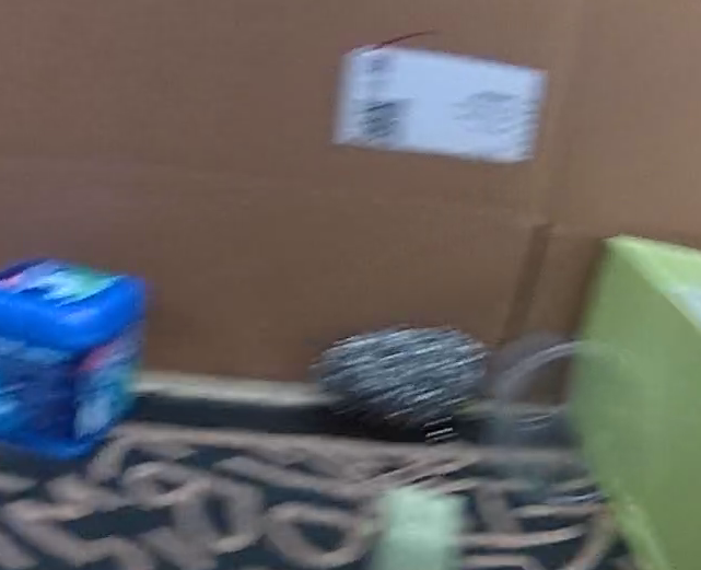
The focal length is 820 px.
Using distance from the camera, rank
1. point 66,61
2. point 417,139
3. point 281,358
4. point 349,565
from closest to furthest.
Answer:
point 349,565 → point 66,61 → point 417,139 → point 281,358

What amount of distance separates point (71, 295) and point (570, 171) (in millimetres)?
218

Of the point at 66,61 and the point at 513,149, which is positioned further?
the point at 513,149

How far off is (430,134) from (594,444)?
155 mm

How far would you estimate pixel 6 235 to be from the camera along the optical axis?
0.315m

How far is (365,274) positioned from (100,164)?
4.79 inches

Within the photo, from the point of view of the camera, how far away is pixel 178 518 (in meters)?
0.261

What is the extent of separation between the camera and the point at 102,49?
0.961 feet

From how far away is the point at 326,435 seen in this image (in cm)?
32.8

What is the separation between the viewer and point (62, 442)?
0.269 m

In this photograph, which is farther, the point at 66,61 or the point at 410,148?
the point at 410,148

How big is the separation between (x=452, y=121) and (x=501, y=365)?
0.391 ft

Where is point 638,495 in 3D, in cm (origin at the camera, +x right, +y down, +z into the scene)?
(12.0, 8.2, 31.0)

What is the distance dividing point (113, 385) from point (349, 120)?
5.50 inches

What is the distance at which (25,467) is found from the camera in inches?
10.37

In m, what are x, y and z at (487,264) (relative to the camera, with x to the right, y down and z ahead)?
(0.062, -0.010, 0.363)

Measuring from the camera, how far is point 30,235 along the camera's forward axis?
317 mm

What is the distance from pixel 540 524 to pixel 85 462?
17.4cm

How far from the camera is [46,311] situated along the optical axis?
0.257 metres

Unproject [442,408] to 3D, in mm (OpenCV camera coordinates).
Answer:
(39, 51, 341)

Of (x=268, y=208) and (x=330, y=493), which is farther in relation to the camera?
(x=268, y=208)

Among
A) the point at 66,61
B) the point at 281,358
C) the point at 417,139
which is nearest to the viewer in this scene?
the point at 66,61

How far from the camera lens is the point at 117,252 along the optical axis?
1.076 ft
